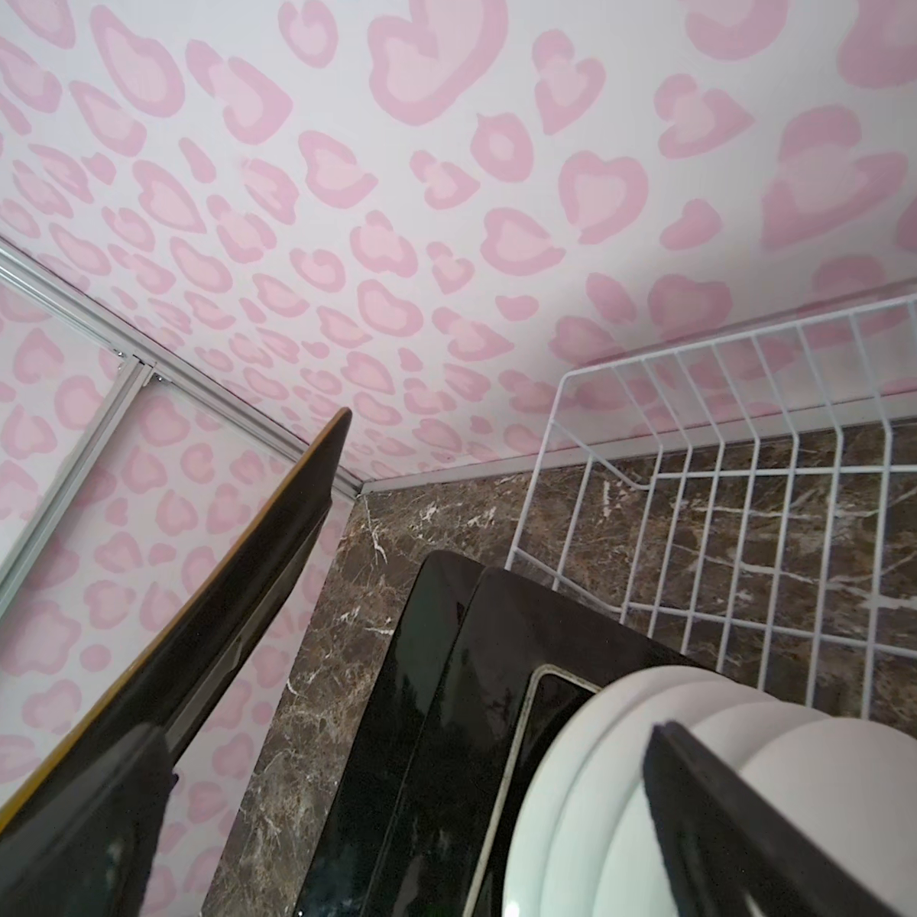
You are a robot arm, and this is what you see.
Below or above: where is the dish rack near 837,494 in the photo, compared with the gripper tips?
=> above
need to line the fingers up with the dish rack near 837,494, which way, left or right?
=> right
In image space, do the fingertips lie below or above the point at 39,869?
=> above
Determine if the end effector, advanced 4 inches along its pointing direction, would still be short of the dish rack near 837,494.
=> yes
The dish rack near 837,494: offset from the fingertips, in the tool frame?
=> 12.2 inches right, 3.8 inches down and 10.2 inches forward
